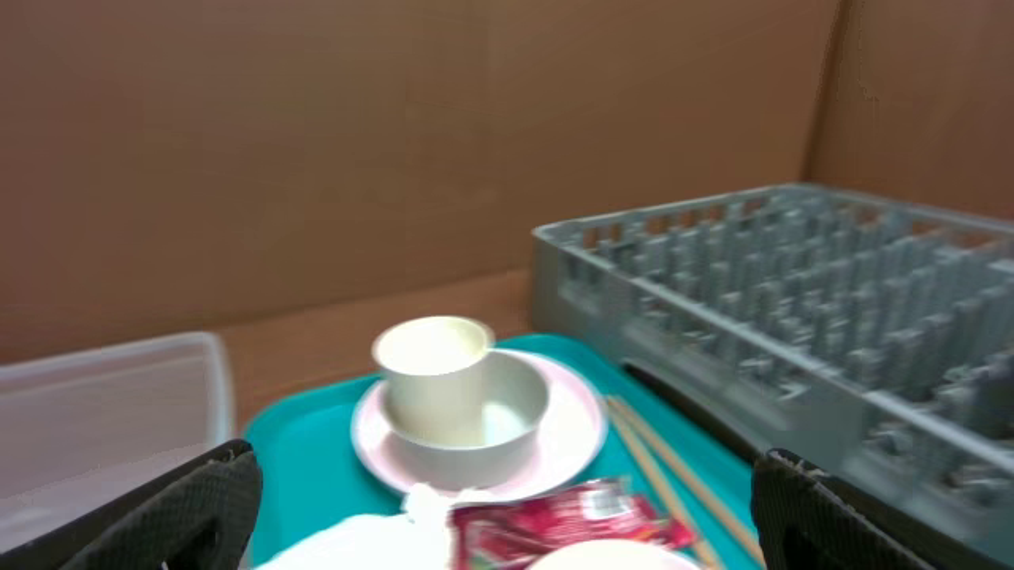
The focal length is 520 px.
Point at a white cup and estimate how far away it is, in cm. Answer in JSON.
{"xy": [431, 350], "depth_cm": 35.0}
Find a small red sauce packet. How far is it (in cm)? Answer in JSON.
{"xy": [512, 532], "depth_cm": 27.5}
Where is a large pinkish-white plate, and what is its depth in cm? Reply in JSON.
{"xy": [572, 428], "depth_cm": 38.7}
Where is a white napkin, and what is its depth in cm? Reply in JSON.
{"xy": [403, 540], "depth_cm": 27.3}
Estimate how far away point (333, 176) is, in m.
0.563
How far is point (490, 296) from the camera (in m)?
0.632
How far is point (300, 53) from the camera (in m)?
0.505
